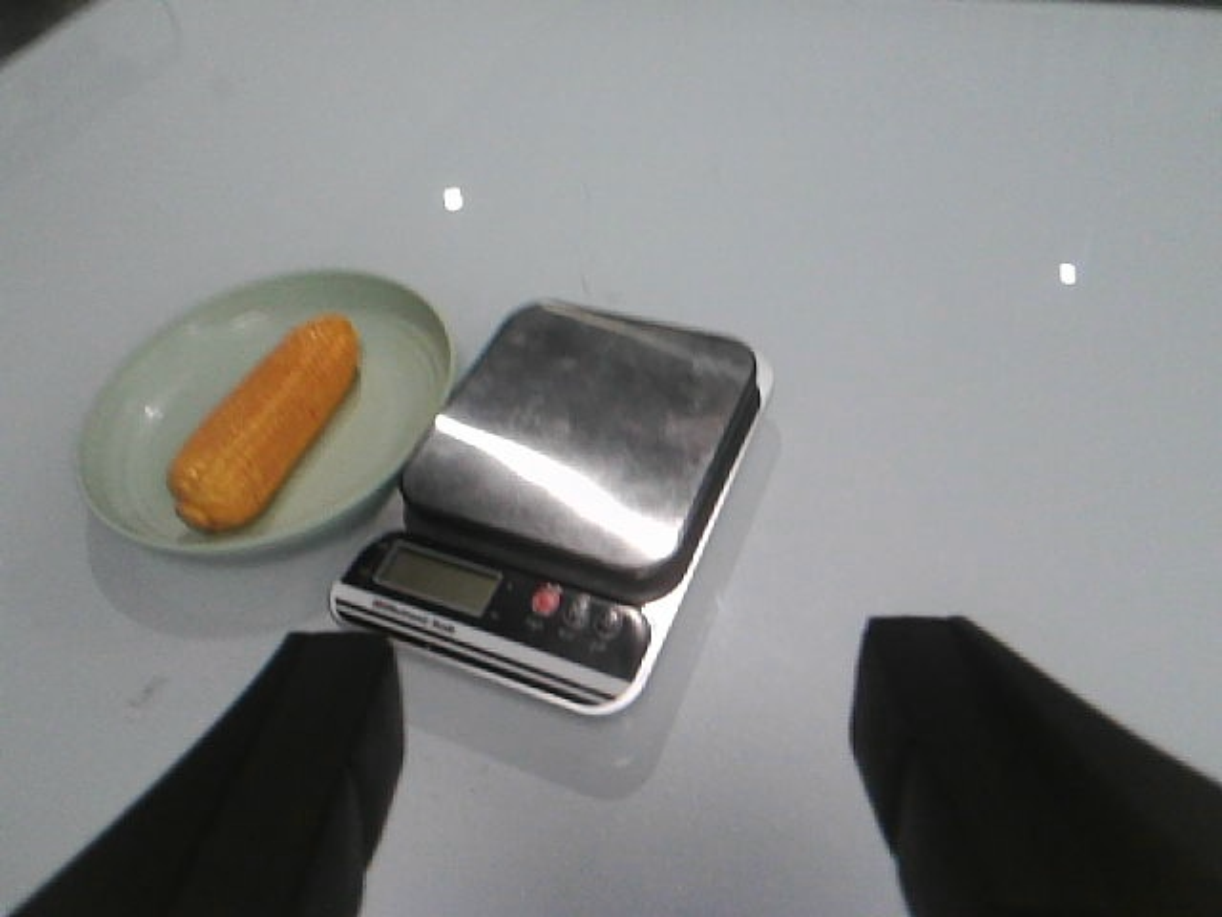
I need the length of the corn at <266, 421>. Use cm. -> 13.4
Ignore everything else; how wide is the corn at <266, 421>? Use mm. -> 46
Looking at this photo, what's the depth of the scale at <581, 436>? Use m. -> 0.427
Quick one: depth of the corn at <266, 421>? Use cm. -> 45.8
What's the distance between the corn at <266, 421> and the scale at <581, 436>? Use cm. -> 15.7
